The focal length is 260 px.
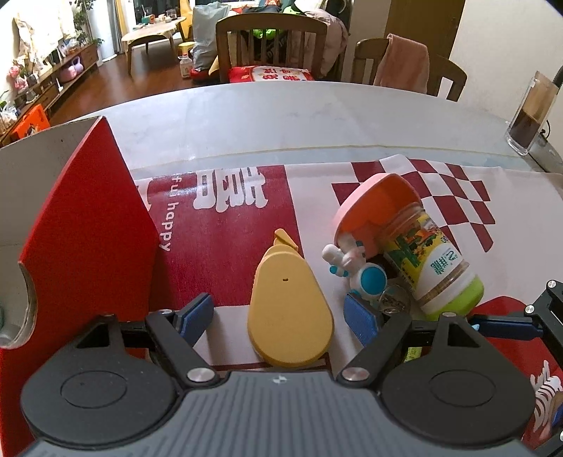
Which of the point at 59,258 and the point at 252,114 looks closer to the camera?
the point at 59,258

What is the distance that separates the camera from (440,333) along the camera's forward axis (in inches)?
2.91

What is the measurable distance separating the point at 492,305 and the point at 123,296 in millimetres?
259

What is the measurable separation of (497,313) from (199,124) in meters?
0.354

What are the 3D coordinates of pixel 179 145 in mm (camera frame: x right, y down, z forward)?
(-105, -95, 256)

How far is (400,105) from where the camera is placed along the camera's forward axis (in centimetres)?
34.8

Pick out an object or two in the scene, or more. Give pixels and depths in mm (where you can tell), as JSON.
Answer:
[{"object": "yellow pear-shaped toy", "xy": [287, 306], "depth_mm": 145}, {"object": "glass", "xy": [531, 116]}, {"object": "green-lidded jar", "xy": [433, 267], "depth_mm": 138}, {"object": "orange cup", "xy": [373, 207], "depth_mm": 156}, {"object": "red cardboard box", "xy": [81, 229], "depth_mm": 87}]

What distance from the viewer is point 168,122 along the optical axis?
284 millimetres

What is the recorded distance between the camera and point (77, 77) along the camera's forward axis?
2138 mm

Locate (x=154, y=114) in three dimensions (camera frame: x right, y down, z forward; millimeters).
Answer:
(-165, -160, 298)

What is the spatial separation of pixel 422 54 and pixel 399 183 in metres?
0.824

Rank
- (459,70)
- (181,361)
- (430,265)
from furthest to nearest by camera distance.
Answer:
(459,70) → (430,265) → (181,361)

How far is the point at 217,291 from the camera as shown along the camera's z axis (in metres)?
0.166

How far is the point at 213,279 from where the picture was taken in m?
0.171

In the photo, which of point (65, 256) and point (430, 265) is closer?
point (65, 256)

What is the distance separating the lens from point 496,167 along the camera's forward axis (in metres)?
0.275

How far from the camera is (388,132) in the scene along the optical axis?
11.58 inches

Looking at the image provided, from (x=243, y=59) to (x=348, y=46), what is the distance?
78.3 centimetres
